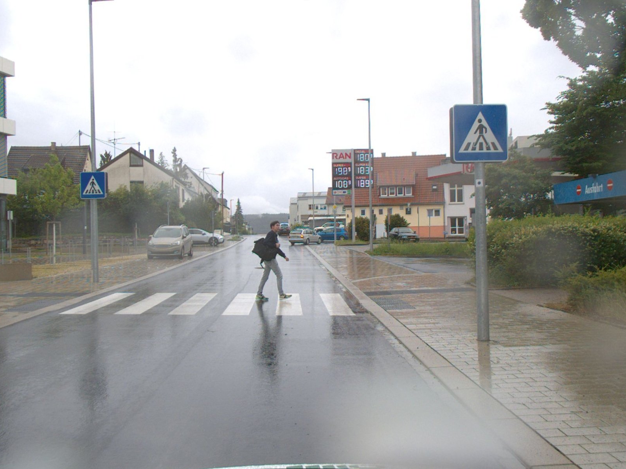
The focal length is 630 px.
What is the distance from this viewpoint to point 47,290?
1588cm

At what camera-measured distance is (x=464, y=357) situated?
8.02 metres

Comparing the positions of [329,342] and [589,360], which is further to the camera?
[329,342]

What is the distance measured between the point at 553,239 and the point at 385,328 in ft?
23.2

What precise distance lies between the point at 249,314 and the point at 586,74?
6793 mm

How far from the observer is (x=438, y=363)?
859 cm

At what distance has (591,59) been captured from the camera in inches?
323

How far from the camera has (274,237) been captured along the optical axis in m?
14.2

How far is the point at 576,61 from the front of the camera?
27.1ft

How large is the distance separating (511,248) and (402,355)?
359 inches

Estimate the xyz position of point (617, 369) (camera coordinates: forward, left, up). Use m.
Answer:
(6.58, -3.14, -1.33)

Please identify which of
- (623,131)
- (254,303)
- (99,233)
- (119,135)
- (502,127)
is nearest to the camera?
(502,127)

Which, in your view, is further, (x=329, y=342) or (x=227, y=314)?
(x=227, y=314)

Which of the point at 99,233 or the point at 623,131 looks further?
the point at 99,233

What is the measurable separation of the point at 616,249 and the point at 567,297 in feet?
15.1

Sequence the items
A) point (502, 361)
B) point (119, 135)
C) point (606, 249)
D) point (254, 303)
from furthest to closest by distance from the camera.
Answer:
point (119, 135)
point (606, 249)
point (254, 303)
point (502, 361)

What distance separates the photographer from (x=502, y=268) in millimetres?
16207

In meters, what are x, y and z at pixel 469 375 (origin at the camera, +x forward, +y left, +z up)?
(6.65, -1.64, -1.41)

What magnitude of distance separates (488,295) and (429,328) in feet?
24.9

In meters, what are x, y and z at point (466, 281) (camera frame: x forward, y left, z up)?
(16.74, -4.05, -1.19)

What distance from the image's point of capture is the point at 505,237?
16371 mm

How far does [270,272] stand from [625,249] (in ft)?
28.3

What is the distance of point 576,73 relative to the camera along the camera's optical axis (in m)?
8.26
